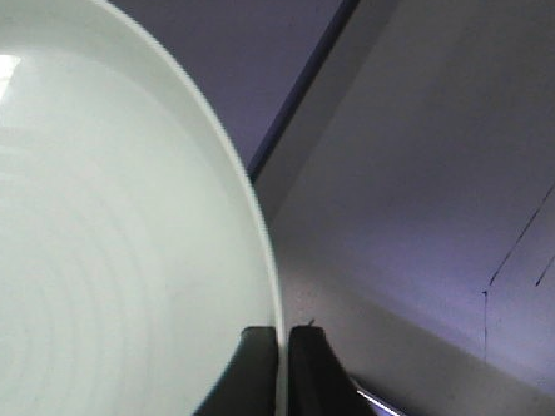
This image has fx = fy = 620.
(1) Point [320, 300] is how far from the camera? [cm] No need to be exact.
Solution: 124 cm
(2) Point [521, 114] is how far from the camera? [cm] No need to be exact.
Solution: 114 cm
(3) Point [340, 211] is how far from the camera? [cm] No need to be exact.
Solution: 104 cm
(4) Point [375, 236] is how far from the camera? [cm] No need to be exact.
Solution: 100 cm
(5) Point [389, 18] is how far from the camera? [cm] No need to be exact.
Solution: 123 cm
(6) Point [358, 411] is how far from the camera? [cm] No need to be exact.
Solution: 8 cm
